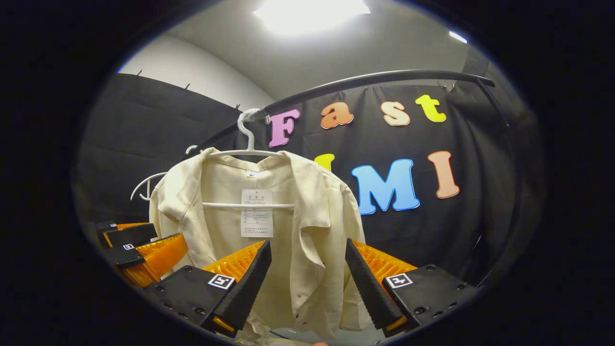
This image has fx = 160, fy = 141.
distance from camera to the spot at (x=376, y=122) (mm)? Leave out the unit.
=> 798
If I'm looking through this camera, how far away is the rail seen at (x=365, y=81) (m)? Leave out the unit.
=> 0.159
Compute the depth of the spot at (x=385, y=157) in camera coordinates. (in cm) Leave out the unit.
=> 72.9
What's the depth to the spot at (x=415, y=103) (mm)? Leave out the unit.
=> 707
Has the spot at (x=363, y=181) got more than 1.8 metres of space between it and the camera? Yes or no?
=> no
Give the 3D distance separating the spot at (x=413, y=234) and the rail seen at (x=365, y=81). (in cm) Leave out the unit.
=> 78.8
